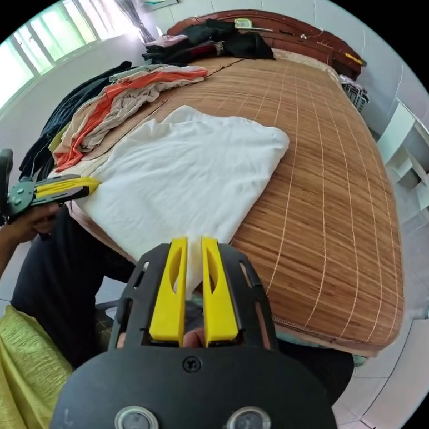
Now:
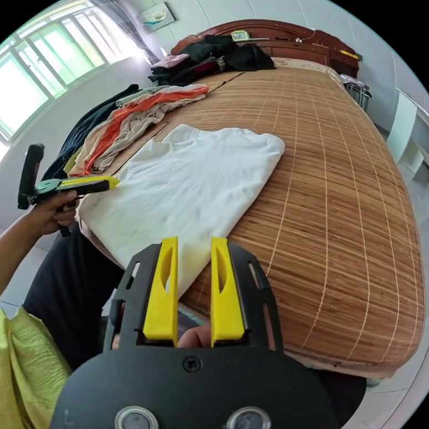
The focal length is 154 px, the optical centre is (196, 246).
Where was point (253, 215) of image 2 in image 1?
[261, 205]
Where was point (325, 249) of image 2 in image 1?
[323, 241]
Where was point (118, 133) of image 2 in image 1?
[109, 110]
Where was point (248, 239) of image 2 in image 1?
[259, 228]
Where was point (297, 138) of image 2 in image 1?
[298, 134]
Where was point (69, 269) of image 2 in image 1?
[61, 257]
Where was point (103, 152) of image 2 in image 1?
[92, 129]
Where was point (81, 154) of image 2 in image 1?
[69, 131]
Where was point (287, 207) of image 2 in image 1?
[290, 200]
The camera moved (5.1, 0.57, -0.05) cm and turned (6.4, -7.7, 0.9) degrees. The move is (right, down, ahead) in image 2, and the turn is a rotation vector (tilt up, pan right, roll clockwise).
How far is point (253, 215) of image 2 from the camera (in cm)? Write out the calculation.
Same point in image 1: (261, 205)
Lens distortion: too large to triangulate
Depth by eye ≈ 24.4 cm
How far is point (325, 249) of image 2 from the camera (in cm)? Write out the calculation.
Same point in image 1: (323, 241)
Lens distortion: too large to triangulate
Depth by eye ≈ 17.7 cm
